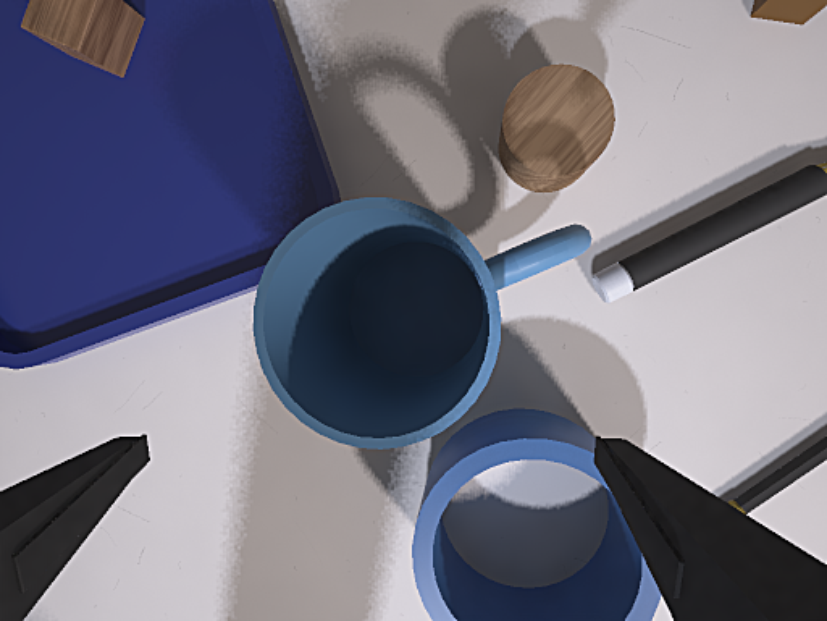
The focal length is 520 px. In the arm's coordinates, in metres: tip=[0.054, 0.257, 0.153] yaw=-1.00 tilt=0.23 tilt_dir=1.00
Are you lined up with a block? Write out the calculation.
Block: at (88, 29)
Where the gripper would land: (431, 353)
Error right in the image: about -0.144 m
Error up in the image: about 0.140 m
Image right, in the arm's axes = (cos(yaw), sin(yaw)) = (cos(-1.00), sin(-1.00)) = (0.540, -0.841)
Image up, in the arm's axes = (-sin(yaw), cos(yaw)) = (0.841, 0.540)
Move = error right * image right + error up * image up = -0.144 * (0.540, -0.841) + 0.140 * (0.841, 0.540) = (0.040, 0.197) m
New position = tip + move = (0.054, 0.257) + (0.040, 0.197) = (0.094, 0.454) m
Distance to move = sqrt(0.040^2 + 0.197^2) = 0.201 m
Lined up (within 0.02 m)? 0.201 >= 0.02, so no
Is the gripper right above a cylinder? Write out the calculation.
Cylinder: at (554, 126)
Where the gripper would land: (431, 353)
Error right in the image: about 0.048 m
Error up in the image: about 0.090 m
Image right, in the arm's axes = (cos(yaw), sin(yaw)) = (cos(-1.00), sin(-1.00)) = (0.540, -0.841)
Image up, in the arm's axes = (-sin(yaw), cos(yaw)) = (0.841, 0.540)
Move = error right * image right + error up * image up = 0.048 * (0.540, -0.841) + 0.090 * (0.841, 0.540) = (0.102, 0.008) m
New position = tip + move = (0.054, 0.257) + (0.102, 0.008) = (0.156, 0.265) m
Distance to move = sqrt(0.102^2 + 0.008^2) = 0.102 m
Lined up (within 0.02 m)? 0.102 >= 0.02, so no
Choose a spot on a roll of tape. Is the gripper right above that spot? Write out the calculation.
Roll of tape: at (483, 599)
Where the gripper would land: (431, 353)
Error right in the image: about 0.023 m
Error up in the image: about -0.104 m
Image right, in the arm's axes = (cos(yaw), sin(yaw)) = (cos(-1.00), sin(-1.00)) = (0.540, -0.841)
Image up, in the arm's axes = (-sin(yaw), cos(yaw)) = (0.841, 0.540)
Move = error right * image right + error up * image up = 0.023 * (0.540, -0.841) + (-0.104) * (0.841, 0.540) = (-0.075, -0.076) m
New position = tip + move = (0.054, 0.257) + (-0.075, -0.076) = (-0.021, 0.181) m
Distance to move = sqrt((-0.075)^2 + (-0.076)^2) = 0.107 m
Lined up (within 0.02 m)? 0.107 >= 0.02, so no
